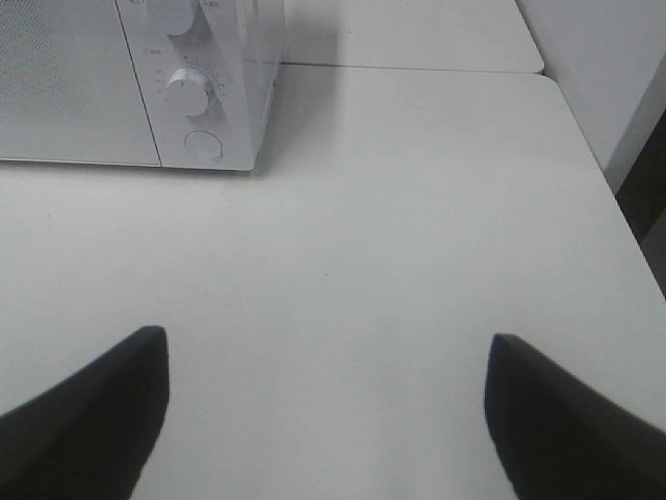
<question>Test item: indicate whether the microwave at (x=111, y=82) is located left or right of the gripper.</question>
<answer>Left, judging by the image.</answer>
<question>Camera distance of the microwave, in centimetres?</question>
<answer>Somewhere near 45.4 centimetres.</answer>
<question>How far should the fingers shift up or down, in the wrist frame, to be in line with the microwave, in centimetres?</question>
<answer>Offset is 3.1 centimetres up.</answer>
